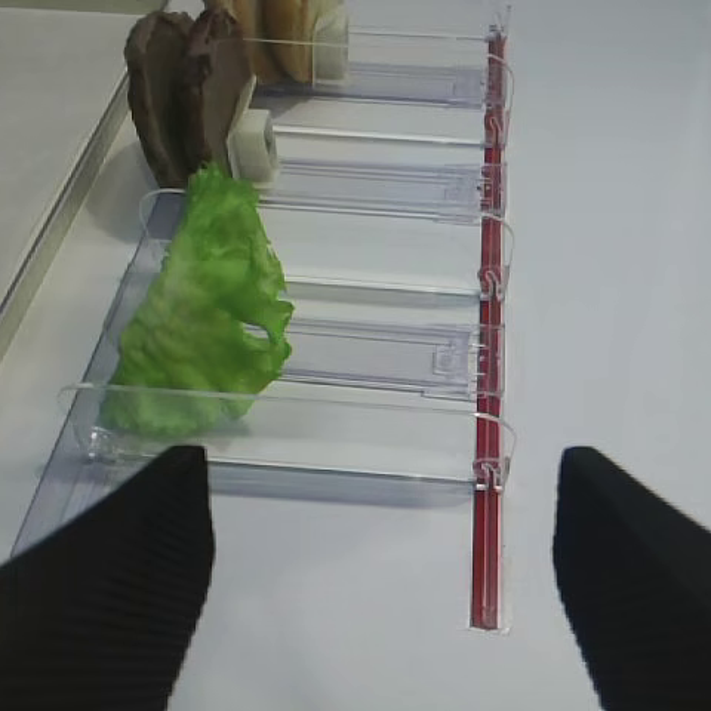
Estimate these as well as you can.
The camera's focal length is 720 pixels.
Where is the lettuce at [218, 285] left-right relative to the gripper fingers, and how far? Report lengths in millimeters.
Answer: left: 65
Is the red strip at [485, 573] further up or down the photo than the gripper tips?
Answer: down
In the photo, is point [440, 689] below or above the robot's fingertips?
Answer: below
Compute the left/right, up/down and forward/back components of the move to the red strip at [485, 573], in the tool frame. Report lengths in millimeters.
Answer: right: 38, down: 122, forward: 123
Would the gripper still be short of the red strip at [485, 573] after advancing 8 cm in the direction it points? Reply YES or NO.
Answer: YES
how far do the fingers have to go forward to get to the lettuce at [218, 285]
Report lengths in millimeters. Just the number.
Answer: 163
